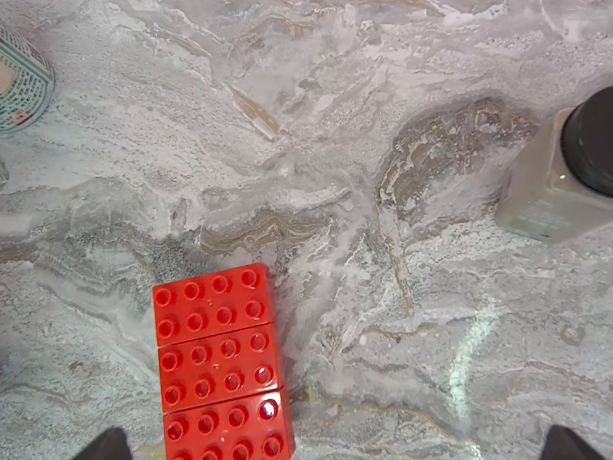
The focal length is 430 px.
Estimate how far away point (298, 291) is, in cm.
27.3
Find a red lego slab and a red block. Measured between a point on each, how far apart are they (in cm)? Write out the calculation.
Red lego slab: at (224, 438), depth ≈ 22.0 cm
Red block: at (212, 369), depth ≈ 22.9 cm
Gap in the image plane ≈ 3.1 cm
Depth gap = 22.9 - 22.0 = 0.9 cm
Total distance = √(gap in the image plane² + depth gap²) = √(3.1² + 0.9²) = 3.2 cm
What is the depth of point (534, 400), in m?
0.25
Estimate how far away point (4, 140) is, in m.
0.31
